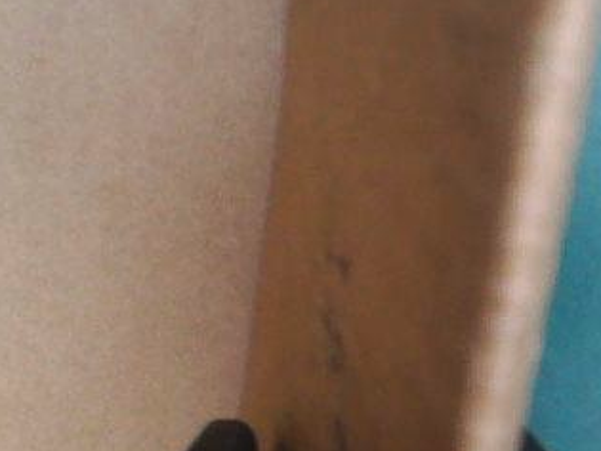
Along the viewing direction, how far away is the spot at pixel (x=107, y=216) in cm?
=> 16.4 cm, roughly.
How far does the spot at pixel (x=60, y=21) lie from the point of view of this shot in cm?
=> Looks like 15.7 cm.
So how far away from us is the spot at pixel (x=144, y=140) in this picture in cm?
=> Maybe 15.9 cm.
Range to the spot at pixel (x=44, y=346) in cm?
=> Close to 17.3 cm.
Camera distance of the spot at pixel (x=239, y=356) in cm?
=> The spot at pixel (x=239, y=356) sits about 16.5 cm away.
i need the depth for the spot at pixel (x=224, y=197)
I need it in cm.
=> 15.9 cm, roughly.
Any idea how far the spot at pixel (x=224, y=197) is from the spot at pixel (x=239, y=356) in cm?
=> Best guess: 2.8 cm.
